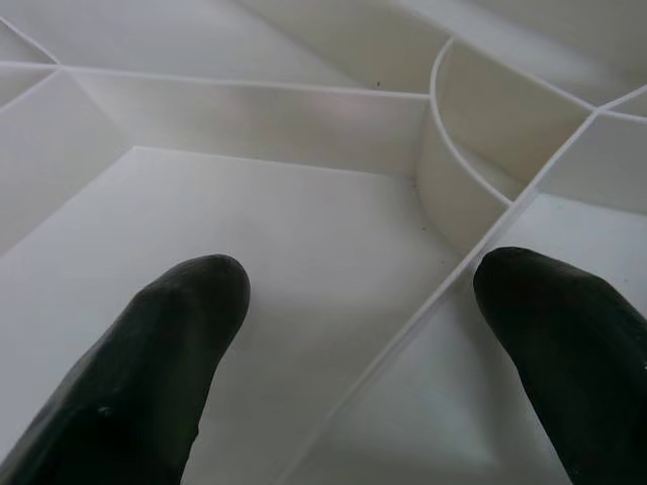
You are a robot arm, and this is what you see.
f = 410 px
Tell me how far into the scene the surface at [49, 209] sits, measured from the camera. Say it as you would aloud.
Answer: fourteen centimetres
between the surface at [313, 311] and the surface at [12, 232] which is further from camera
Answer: the surface at [12, 232]
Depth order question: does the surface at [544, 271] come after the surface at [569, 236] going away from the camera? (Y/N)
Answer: N
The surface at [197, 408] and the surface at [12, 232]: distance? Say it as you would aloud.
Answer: ten centimetres
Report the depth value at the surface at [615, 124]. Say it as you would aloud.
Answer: ten centimetres
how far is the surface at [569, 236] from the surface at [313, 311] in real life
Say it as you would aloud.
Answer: seven centimetres
